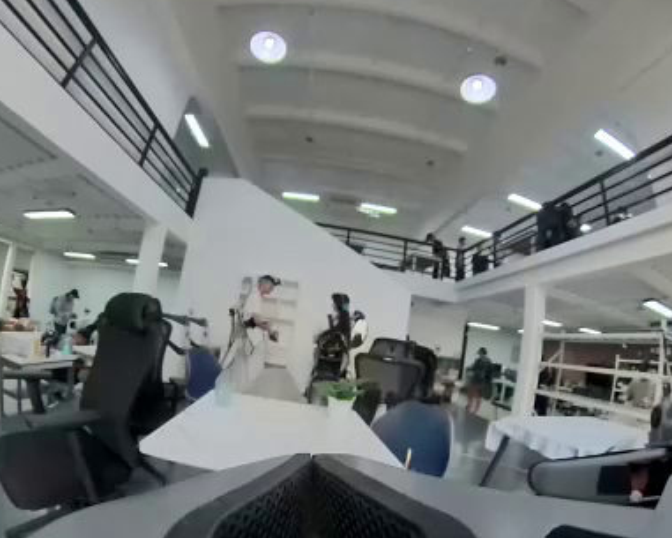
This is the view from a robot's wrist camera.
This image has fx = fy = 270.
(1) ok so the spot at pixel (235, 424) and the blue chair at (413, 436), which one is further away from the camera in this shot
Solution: The blue chair at (413, 436) lies farther out.
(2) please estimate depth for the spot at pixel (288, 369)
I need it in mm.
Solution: It's 3672mm away.
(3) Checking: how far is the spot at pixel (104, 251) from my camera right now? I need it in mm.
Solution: 4781mm, roughly.
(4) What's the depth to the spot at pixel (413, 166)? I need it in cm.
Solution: The camera is 685.4cm from the spot at pixel (413, 166).
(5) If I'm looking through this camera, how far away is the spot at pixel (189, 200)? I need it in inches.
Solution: I'd say 164.5in.
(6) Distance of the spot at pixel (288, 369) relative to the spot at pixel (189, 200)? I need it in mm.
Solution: Roughly 3282mm in a straight line.
